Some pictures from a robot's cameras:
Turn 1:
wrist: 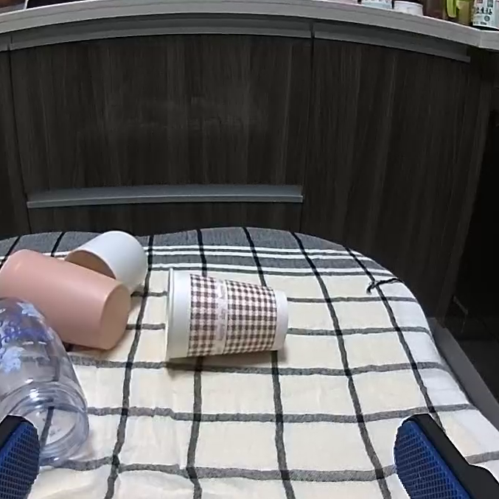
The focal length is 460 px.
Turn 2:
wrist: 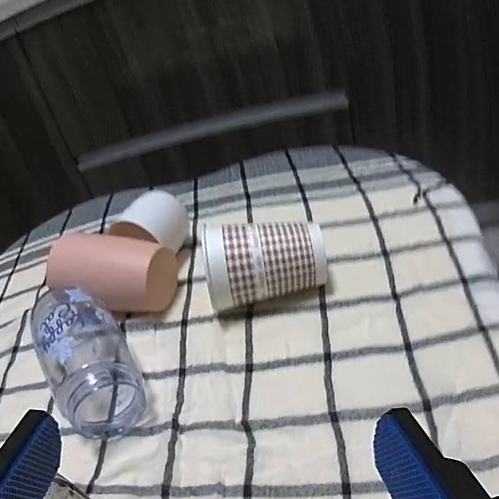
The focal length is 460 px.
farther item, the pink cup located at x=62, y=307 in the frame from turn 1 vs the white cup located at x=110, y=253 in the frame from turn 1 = white cup
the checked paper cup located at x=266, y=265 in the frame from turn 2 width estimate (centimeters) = 6
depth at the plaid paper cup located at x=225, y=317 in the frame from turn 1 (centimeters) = 33
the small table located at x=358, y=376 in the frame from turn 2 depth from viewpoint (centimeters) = 29
